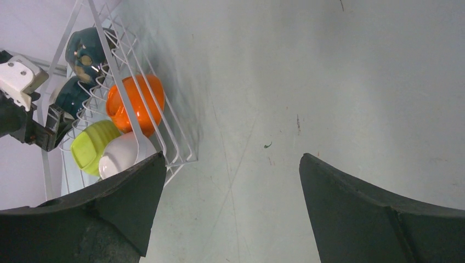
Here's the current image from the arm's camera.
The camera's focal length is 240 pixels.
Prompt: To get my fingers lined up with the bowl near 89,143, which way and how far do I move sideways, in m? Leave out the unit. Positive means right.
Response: -0.256

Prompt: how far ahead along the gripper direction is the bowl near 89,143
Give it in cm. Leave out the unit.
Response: 16.5

